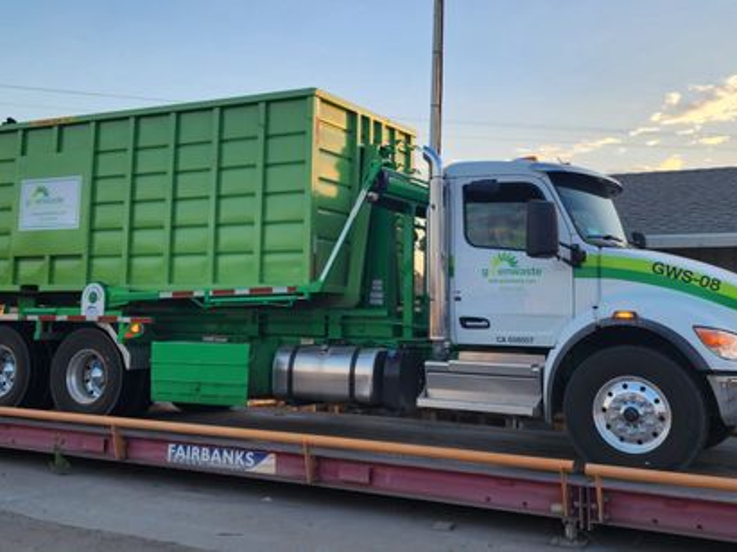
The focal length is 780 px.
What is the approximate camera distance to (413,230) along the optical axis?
312 inches

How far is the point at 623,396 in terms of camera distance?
587cm

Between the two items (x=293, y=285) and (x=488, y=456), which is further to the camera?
(x=293, y=285)

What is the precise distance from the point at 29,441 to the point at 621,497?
550cm

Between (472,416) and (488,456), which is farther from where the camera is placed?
(472,416)

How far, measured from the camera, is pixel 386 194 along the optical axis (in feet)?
25.4

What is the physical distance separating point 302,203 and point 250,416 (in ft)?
10.9

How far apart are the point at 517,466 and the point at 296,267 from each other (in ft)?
10.3

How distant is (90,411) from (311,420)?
258 centimetres

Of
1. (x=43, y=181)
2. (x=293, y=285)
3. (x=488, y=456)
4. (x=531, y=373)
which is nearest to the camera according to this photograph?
(x=488, y=456)

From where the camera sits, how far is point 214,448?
6585 mm

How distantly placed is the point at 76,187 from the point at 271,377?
3232mm

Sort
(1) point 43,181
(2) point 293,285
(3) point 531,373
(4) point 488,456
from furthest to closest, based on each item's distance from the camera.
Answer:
(1) point 43,181
(2) point 293,285
(3) point 531,373
(4) point 488,456

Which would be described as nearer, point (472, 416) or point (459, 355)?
point (459, 355)

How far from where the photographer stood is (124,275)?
8469mm

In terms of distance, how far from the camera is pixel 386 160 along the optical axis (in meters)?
8.22

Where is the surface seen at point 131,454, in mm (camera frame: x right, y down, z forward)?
(-2151, 1621, 7024)

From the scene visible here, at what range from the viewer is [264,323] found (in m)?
8.37

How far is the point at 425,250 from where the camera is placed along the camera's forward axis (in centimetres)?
696

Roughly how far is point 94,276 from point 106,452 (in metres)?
2.34

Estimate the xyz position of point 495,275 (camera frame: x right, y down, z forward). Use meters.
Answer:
(1.09, -0.01, 6.74)

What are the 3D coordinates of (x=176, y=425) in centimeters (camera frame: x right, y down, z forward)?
(-164, 128, 663)

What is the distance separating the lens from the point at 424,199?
8.12 metres
